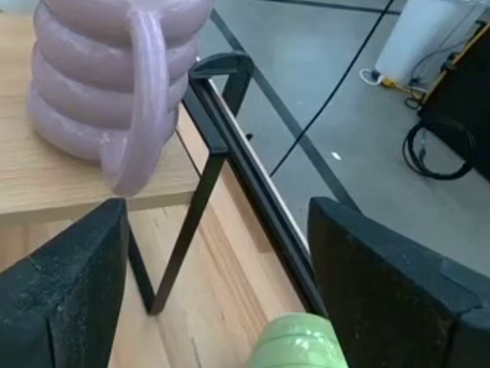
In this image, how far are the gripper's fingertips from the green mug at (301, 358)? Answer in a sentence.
Distance from the claw tips to the green mug at (301, 358) is estimated at 23.3 cm.
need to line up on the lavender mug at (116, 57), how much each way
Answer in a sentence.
You point straight at the lavender mug at (116, 57) after moving 3.9 cm left and 1.1 cm up.
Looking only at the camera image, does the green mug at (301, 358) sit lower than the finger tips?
Yes.
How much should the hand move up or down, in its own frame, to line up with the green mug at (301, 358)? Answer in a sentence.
For the arm to point straight at the green mug at (301, 358), its up/down shift in the gripper frame is 18.1 cm down.
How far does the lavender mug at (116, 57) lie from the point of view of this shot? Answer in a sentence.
The lavender mug at (116, 57) has a depth from the camera of 21.4 cm.
